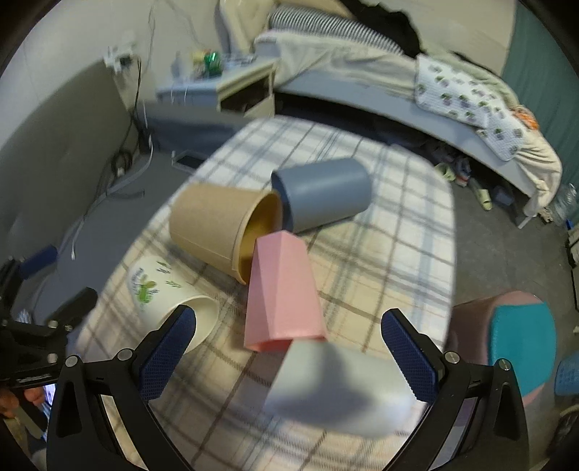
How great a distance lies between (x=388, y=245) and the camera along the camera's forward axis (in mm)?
247

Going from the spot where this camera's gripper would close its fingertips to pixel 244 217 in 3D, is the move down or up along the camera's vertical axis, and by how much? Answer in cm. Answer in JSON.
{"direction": "up", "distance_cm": 5.6}

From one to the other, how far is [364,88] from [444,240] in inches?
38.62

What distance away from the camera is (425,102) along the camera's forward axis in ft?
2.470

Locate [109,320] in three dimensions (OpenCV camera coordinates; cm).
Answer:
(-21.6, 9.2, 19.0)

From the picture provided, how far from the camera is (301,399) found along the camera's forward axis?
0.370 feet

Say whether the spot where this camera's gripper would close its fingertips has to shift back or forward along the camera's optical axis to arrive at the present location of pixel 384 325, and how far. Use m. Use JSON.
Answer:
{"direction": "back", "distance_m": 0.028}

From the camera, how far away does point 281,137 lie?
35.9cm

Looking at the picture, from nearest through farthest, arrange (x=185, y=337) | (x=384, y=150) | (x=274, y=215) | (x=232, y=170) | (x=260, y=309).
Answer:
(x=185, y=337) < (x=260, y=309) < (x=274, y=215) < (x=232, y=170) < (x=384, y=150)

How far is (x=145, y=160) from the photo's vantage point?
2.124 feet

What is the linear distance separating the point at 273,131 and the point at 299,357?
370 millimetres

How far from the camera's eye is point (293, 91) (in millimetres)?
1018

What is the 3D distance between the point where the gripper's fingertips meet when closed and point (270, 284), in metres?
0.038

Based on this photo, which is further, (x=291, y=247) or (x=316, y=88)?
(x=316, y=88)

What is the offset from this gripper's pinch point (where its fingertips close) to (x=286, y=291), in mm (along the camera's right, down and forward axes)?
(-4, -2, 31)

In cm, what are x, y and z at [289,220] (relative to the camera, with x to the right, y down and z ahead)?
(0.0, -2.2, 21.9)

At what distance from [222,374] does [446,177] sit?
1407 millimetres

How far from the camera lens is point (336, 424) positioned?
0.357 ft

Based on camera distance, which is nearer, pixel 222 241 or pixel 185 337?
pixel 185 337

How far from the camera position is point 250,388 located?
6.66 inches

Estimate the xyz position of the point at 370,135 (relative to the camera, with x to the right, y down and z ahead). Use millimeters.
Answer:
(496, -658, 1184)

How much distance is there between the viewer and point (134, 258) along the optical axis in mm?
234

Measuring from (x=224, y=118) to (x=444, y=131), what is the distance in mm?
1020

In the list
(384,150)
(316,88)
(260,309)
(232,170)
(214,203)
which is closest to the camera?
(260,309)

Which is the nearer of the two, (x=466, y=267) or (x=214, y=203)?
(x=214, y=203)

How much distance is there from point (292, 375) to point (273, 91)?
1.325 meters

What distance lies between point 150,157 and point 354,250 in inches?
30.09
